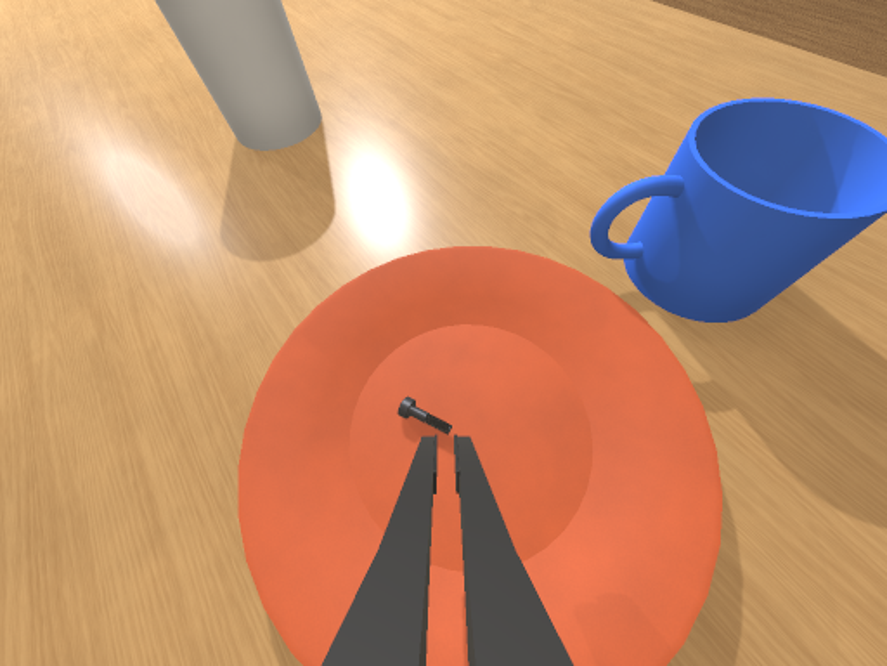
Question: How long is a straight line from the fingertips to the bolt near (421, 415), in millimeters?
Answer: 43 millimeters

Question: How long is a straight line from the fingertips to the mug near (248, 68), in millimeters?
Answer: 328 millimeters

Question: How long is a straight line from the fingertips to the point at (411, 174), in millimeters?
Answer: 245 millimeters

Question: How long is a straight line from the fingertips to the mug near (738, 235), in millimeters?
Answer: 167 millimeters

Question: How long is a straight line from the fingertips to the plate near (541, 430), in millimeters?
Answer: 66 millimeters

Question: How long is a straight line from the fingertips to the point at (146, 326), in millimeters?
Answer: 234 millimeters

